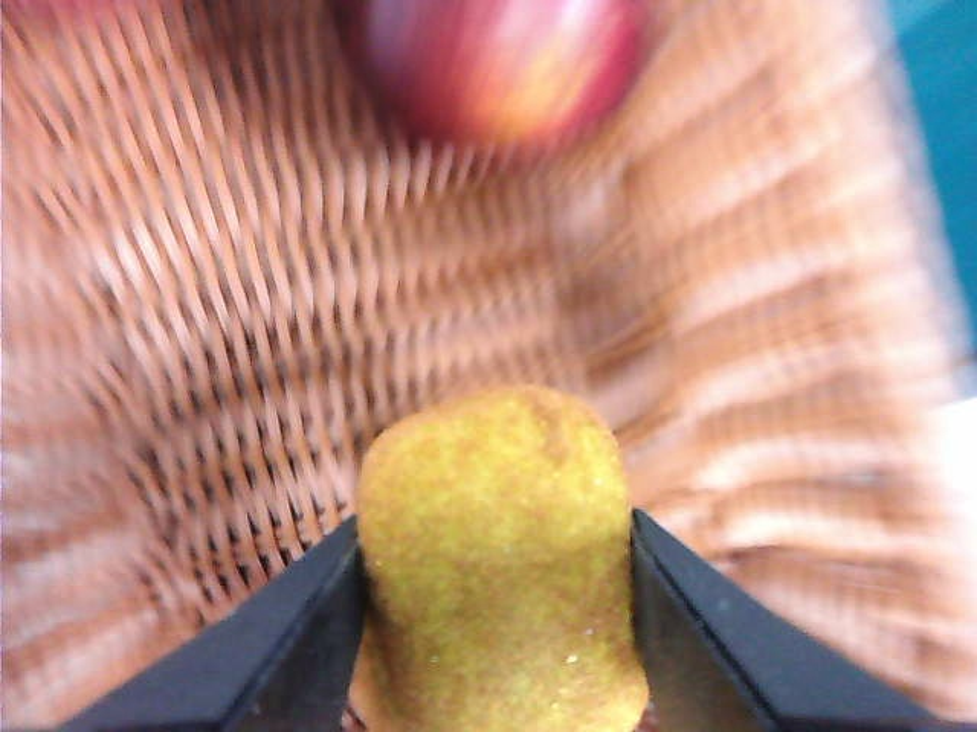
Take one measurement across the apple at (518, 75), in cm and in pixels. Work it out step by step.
Actual size ≈ 5.6 cm
Endpoints: (370, 75), (634, 75)
Size in the image = 634 - 370 = 264 px
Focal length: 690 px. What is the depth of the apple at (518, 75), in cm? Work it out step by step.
Depth = focal length × actual size / size in the image = 690 × 5.6 / 264 = 14.6 cm
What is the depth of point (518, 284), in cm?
18.5
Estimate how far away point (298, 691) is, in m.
0.088
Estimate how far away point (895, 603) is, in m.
0.143
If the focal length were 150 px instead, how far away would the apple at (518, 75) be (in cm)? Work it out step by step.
Depth = focal length × actual size / size in the image = 150 × 5.6 / 264 = 3.2 cm
